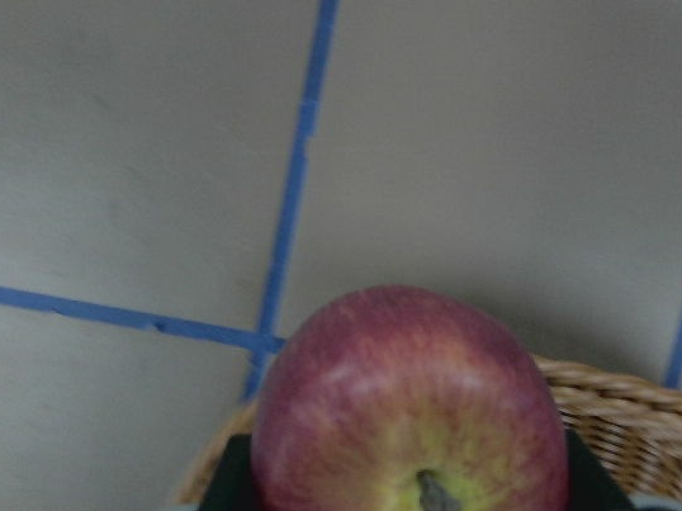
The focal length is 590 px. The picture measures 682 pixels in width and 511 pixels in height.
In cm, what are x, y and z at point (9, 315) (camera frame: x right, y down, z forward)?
(-18.4, 3.3, 33.3)

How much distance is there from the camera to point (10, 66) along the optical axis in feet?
1.03

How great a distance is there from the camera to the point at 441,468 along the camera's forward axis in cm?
14.0

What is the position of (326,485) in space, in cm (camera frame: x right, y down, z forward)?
(-0.3, 5.4, 13.9)

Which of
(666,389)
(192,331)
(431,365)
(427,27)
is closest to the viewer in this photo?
(431,365)

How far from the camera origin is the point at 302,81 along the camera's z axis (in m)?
0.32

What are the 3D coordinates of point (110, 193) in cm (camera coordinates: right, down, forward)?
(-12.5, -3.4, 32.3)

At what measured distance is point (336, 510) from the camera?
140 mm

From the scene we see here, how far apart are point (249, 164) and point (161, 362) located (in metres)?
0.12

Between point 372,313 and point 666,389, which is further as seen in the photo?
point 666,389

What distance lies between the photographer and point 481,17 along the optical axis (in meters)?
0.31

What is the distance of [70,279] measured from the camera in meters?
0.33

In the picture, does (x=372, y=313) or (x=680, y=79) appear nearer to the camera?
(x=372, y=313)

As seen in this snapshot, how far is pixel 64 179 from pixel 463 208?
21.9 centimetres

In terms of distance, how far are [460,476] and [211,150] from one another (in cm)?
23.3

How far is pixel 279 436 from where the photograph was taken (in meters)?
0.14

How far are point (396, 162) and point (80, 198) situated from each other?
17.3 cm

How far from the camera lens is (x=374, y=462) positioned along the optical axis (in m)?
0.14

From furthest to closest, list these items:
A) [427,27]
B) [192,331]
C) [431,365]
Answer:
[192,331]
[427,27]
[431,365]

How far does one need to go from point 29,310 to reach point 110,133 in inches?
4.28

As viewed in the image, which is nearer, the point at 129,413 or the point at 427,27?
the point at 427,27

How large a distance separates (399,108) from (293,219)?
84 millimetres

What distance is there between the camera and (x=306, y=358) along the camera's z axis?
0.492 feet
